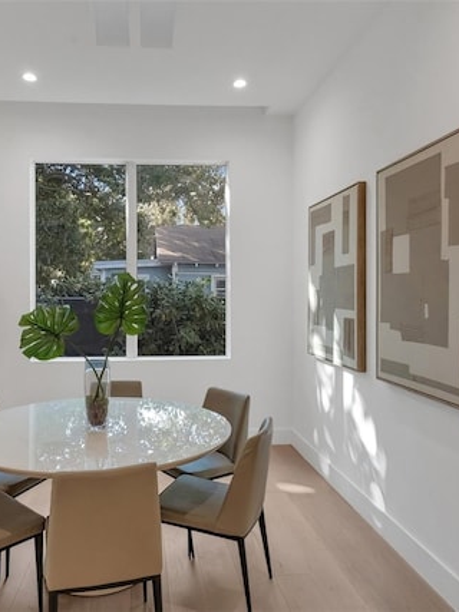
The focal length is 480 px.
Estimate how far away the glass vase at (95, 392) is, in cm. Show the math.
Endpoints: (97, 357), (97, 427)
Real size ≈ 32.6 cm
Size in pixels = 427 - 357 = 70 px
Distance = focal length × real size / size in pixels = 480 × 32.6 / 70 = 223.5 cm
